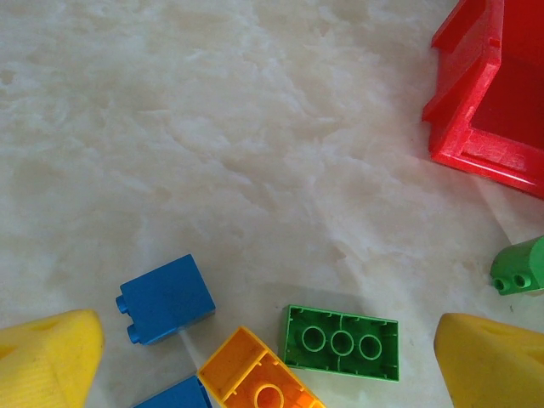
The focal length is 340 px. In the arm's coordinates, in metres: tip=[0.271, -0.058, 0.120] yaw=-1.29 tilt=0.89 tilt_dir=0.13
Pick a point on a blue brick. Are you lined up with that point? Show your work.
Blue brick: pixel (168, 297)
Spot straight below the gripper: (239, 340)
Gap right in the image ≈ -0.037 m
Gap up in the image ≈ 0.020 m
Image right, in the arm's axes = (cos(yaw), sin(yaw)) = (cos(-1.29), sin(-1.29)) = (0.277, -0.961)
Image up, in the arm's axes = (-sin(yaw), cos(yaw)) = (0.961, 0.277)
Move = gap right * image right + gap up * image up = -0.037 * (0.277, -0.961) + 0.020 * (0.961, 0.277) = (0.009, 0.041) m
New position = tip + move = (0.271, -0.058) + (0.009, 0.041) = (0.280, -0.017) m
Distance to move = sqrt(0.009^2 + 0.041^2) = 0.042 m
Lined up (within 0.02 m)? 0.042 >= 0.02, so no
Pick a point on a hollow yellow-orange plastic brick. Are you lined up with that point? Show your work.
Hollow yellow-orange plastic brick: pixel (244, 376)
Spot straight below the gripper: (239, 340)
Gap right in the image ≈ 0.001 m
Gap up in the image ≈ -0.015 m
Image right, in the arm's axes = (cos(yaw), sin(yaw)) = (cos(-1.29), sin(-1.29)) = (0.277, -0.961)
Image up, in the arm's axes = (-sin(yaw), cos(yaw)) = (0.961, 0.277)
Move = gap right * image right + gap up * image up = 0.001 * (0.277, -0.961) + (-0.015) * (0.961, 0.277) = (-0.014, -0.005) m
New position = tip + move = (0.271, -0.058) + (-0.014, -0.005) = (0.257, -0.063) m
Distance to move = sqrt((-0.014)^2 + (-0.005)^2) = 0.015 m
Lined up (within 0.02 m)? 0.015 < 0.02, so yes
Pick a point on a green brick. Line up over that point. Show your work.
Green brick: pixel (324, 340)
Spot straight below the gripper: (239, 340)
Gap right in the image ≈ 0.046 m
Gap up in the image ≈ 0.001 m
Image right, in the arm's axes = (cos(yaw), sin(yaw)) = (cos(-1.29), sin(-1.29)) = (0.277, -0.961)
Image up, in the arm's axes = (-sin(yaw), cos(yaw)) = (0.961, 0.277)
Move = gap right * image right + gap up * image up = 0.046 * (0.277, -0.961) + 0.001 * (0.961, 0.277) = (0.014, -0.044) m
New position = tip + move = (0.271, -0.058) + (0.014, -0.044) = (0.285, -0.102) m
Distance to move = sqrt(0.014^2 + (-0.044)^2) = 0.046 m
Lined up already (within 0.02 m)? 0.046 >= 0.02, so no
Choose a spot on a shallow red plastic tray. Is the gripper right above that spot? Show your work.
Shallow red plastic tray: pixel (484, 112)
Spot straight below the gripper: (239, 340)
Gap right in the image ≈ 0.208 m
Gap up in the image ≈ 0.187 m
Image right, in the arm's axes = (cos(yaw), sin(yaw)) = (cos(-1.29), sin(-1.29)) = (0.277, -0.961)
Image up, in the arm's axes = (-sin(yaw), cos(yaw)) = (0.961, 0.277)
Move = gap right * image right + gap up * image up = 0.208 * (0.277, -0.961) + 0.187 * (0.961, 0.277) = (0.237, -0.148) m
New position = tip + move = (0.271, -0.058) + (0.237, -0.148) = (0.508, -0.206) m
Distance to move = sqrt(0.237^2 + (-0.148)^2) = 0.279 m
Lined up (within 0.02 m)? 0.279 >= 0.02, so no
